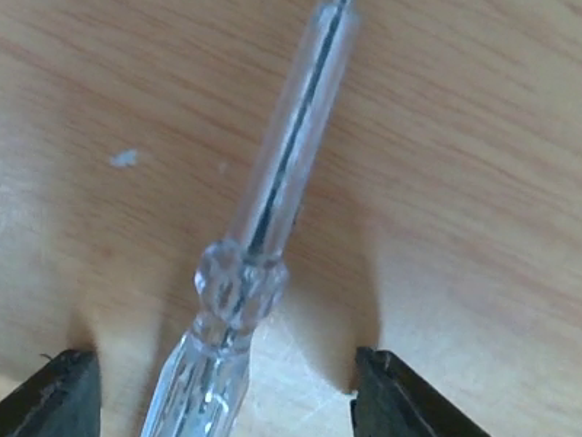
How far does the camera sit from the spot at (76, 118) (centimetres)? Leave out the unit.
7.6
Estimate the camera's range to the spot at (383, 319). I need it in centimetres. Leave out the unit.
9.8
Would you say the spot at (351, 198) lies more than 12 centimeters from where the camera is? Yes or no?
No
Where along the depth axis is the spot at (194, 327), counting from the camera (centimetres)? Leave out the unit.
9.3
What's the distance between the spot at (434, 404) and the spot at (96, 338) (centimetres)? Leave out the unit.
5.2
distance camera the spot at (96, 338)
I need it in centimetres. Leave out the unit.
9.2
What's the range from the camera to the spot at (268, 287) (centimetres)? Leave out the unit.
9.1
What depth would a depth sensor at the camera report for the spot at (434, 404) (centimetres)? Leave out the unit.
7.7
